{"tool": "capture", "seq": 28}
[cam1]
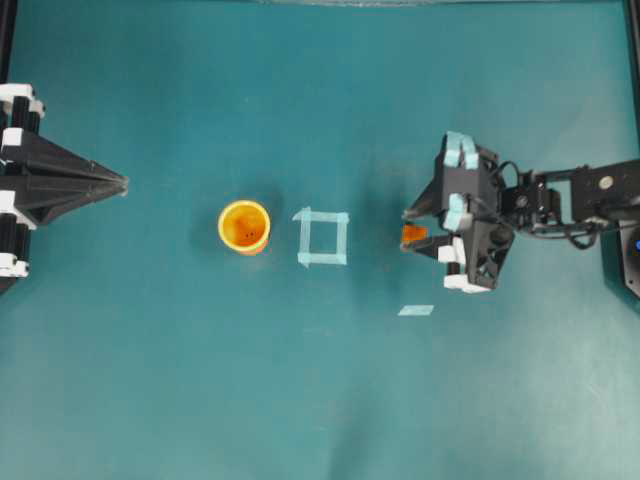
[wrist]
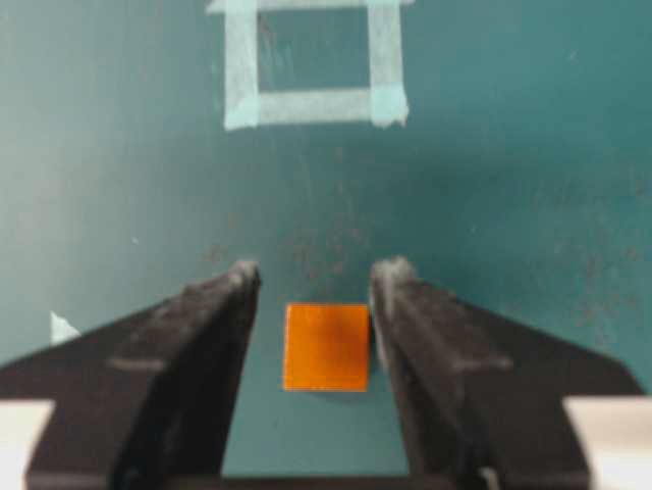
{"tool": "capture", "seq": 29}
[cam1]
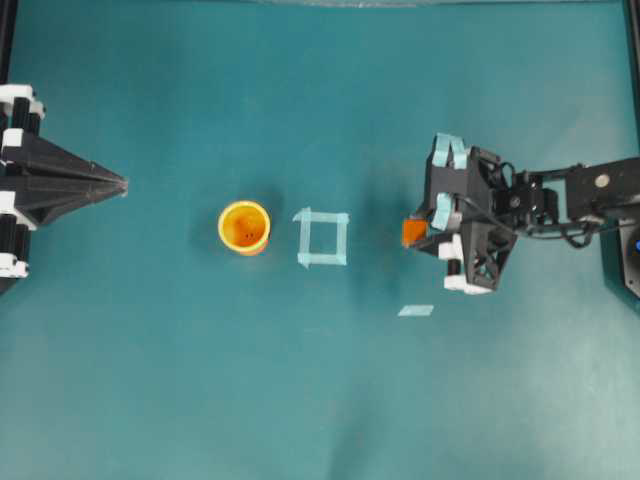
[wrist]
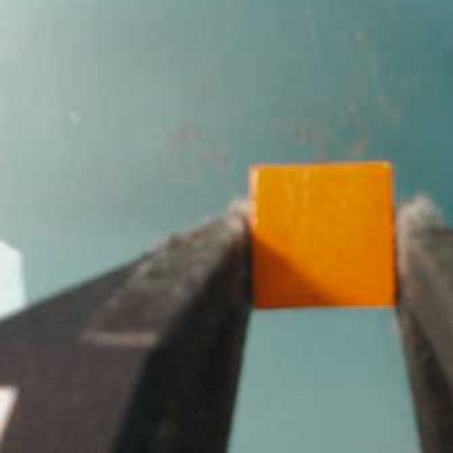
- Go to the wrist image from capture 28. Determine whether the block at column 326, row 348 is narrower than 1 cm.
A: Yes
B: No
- B: No
